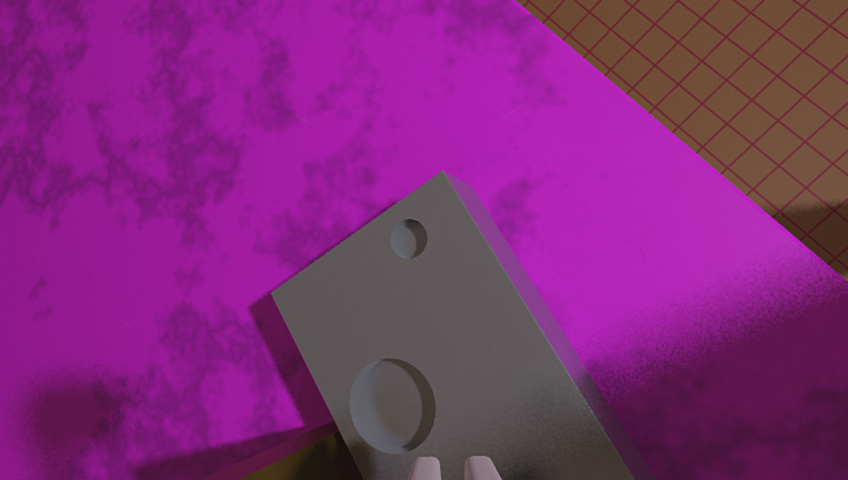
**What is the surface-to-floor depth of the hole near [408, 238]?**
About 1 cm.

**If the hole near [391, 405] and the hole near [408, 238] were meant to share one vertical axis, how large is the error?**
About 8 cm.

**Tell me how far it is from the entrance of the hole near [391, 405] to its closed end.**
About 1 cm.

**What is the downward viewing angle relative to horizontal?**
About 69 degrees.

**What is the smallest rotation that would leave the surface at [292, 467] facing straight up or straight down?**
About 90 degrees.

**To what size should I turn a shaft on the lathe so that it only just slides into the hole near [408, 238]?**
About 2 cm.

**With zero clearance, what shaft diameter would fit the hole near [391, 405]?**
About 4 cm.

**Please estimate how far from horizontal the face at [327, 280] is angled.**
About 0 degrees.

